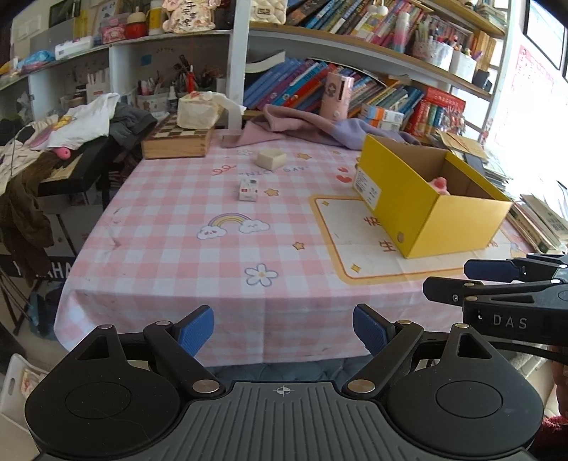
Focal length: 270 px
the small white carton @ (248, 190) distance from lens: 44.0 centimeters
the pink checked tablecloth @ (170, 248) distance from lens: 33.7 centimeters
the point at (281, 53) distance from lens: 62.8 centimeters
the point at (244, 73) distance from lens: 62.1 centimeters
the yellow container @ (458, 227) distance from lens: 35.9 centimeters
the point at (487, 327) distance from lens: 10.8 centimeters
